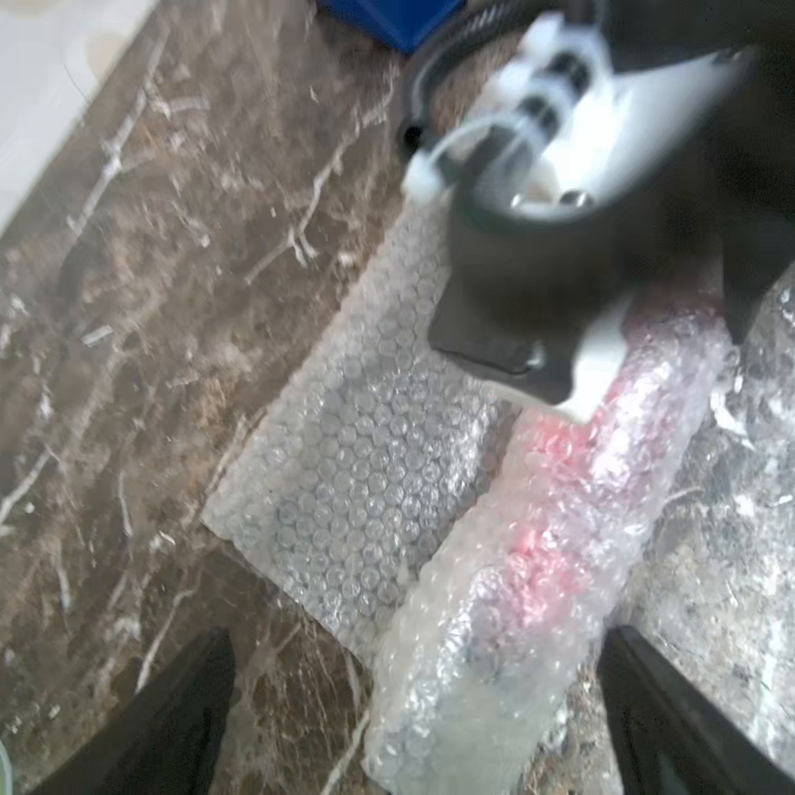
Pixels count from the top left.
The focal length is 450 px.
Operator: Is the gripper's aim off the bubble wrap located at x=356, y=468 by no more than 3.3 centimetres? Yes or no?
Robot: No
Operator: Estimate how much forward motion is left before the fingertips draw level with the bubble wrap located at x=356, y=468. Use cm.
Robot: 13.3
